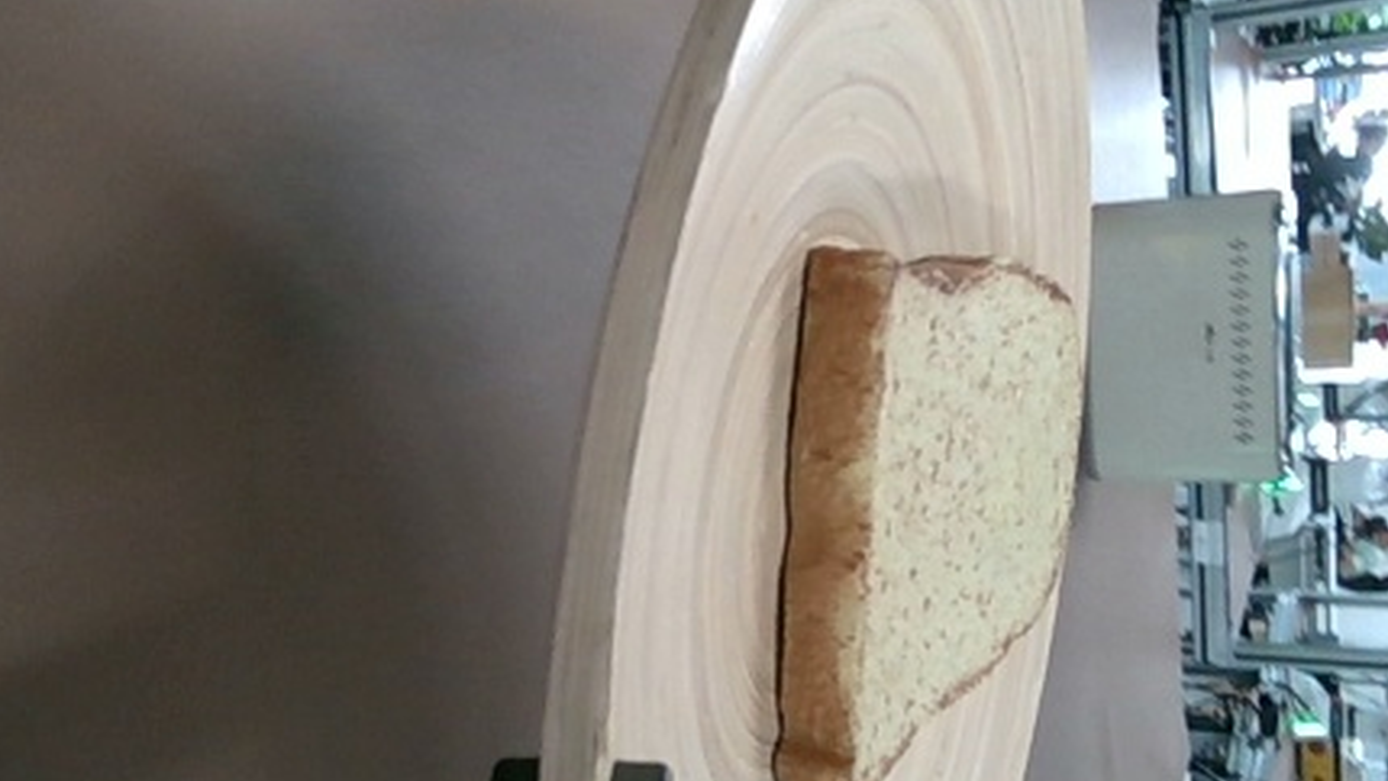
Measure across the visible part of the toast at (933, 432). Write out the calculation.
Real span ≈ 11.1 cm
Opposite edges: (912, 742), (945, 256)
Span in the image = sqrt((945 - 912)^2 + (742 - 256)^2) = 487 px
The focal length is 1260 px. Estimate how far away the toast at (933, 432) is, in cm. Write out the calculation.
Depth = focal length * real span / span in the image = 1260 * 11.1 / 487 = 28.7 cm
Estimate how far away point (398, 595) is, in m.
0.345
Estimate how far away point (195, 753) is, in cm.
28.2
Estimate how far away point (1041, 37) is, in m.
0.307
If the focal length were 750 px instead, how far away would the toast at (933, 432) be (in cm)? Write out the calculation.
Depth = focal length * real span / span in the image = 750 * 11.1 / 487 = 17.1 cm
